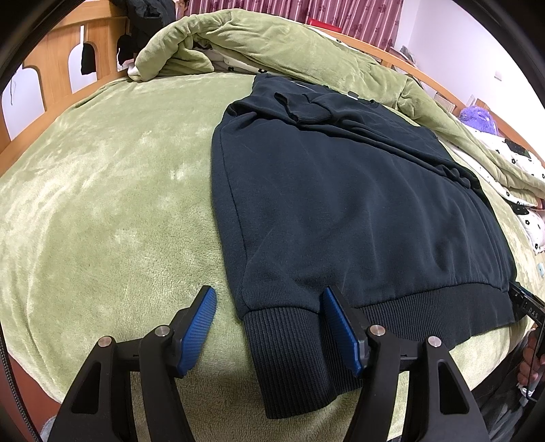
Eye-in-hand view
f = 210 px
**The point at <386, 159>: more than 40 centimetres from the lens or not?**
No

**Does the point at <325, 349> fall at a range of less than 3.9 centimetres from the camera?**
No

**does the point at <180, 223> exceed 25 centimetres in distance from the camera**
No

